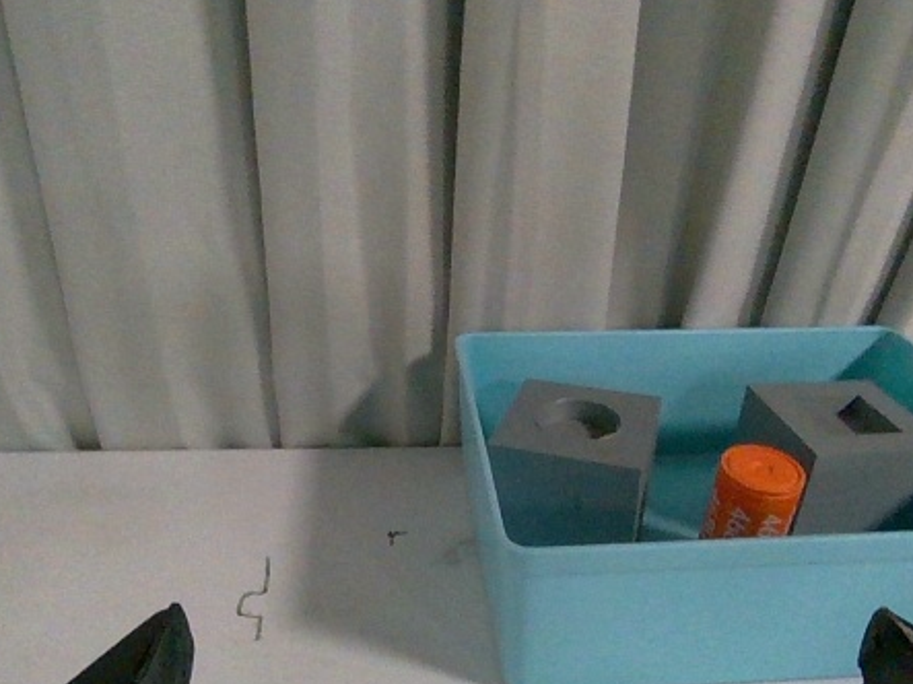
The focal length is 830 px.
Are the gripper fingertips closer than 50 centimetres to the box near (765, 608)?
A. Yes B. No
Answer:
A.
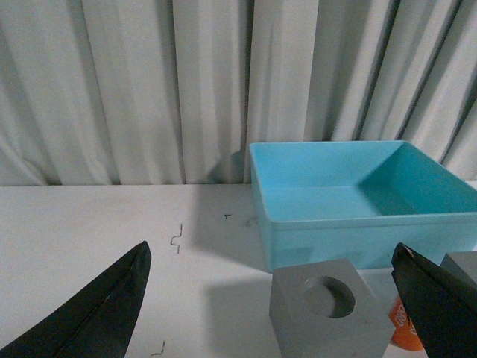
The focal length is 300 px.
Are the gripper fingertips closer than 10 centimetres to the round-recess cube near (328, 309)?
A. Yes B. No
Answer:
B.
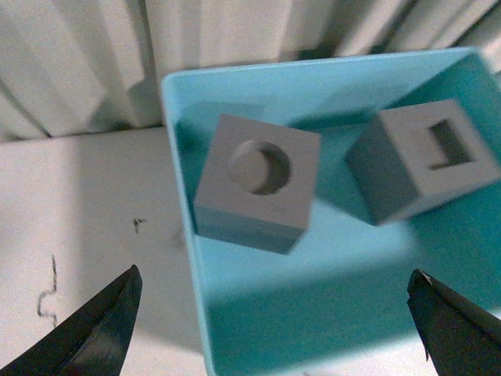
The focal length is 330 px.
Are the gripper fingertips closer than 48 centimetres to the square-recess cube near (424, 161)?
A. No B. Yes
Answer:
B.
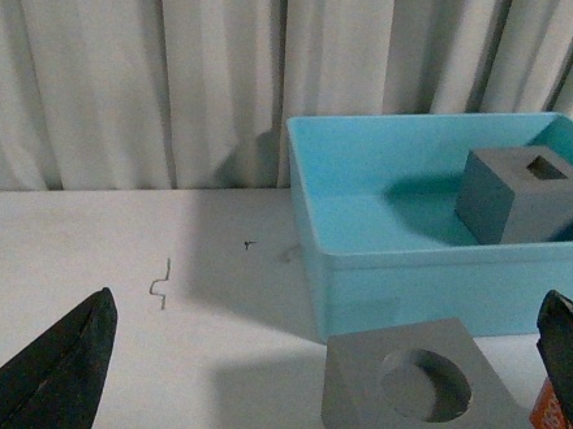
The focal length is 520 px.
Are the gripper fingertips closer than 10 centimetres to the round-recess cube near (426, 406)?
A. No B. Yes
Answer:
A.
